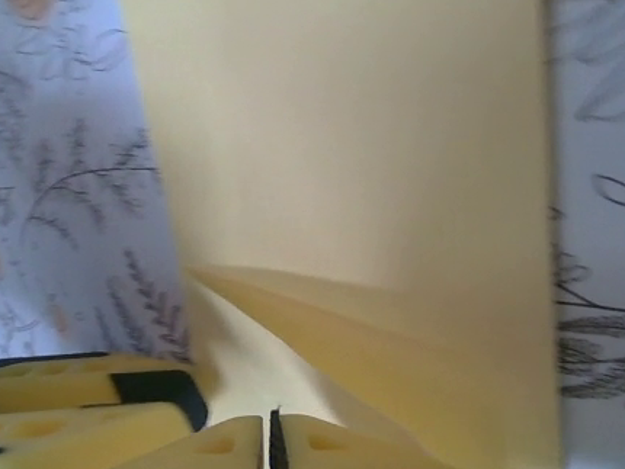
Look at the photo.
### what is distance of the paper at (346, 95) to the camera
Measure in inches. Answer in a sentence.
The z-distance from the camera to the paper at (346, 95) is 3.9 in.

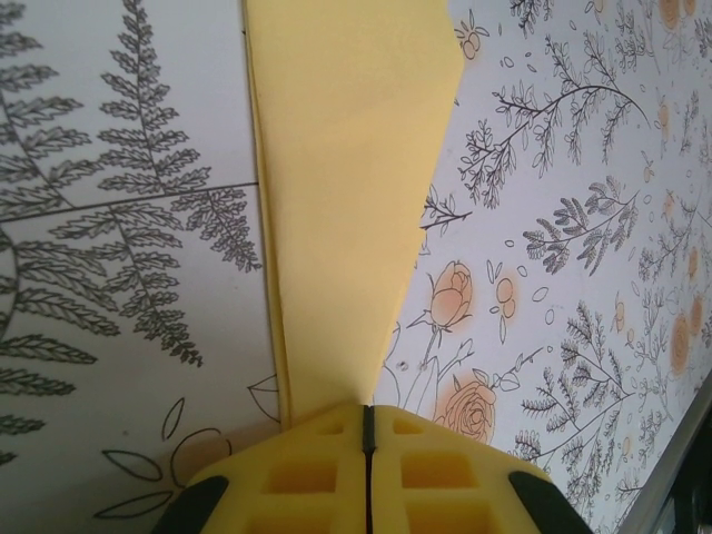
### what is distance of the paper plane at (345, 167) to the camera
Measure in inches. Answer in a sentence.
The z-distance from the camera to the paper plane at (345, 167) is 3.5 in.

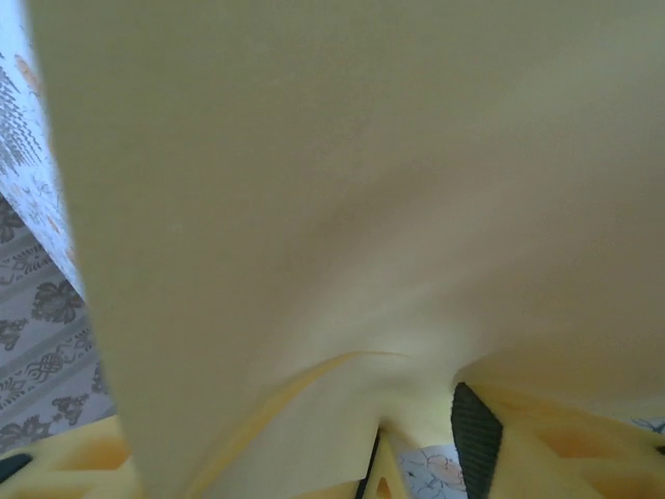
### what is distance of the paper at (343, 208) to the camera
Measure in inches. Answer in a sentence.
The z-distance from the camera to the paper at (343, 208) is 3.9 in.

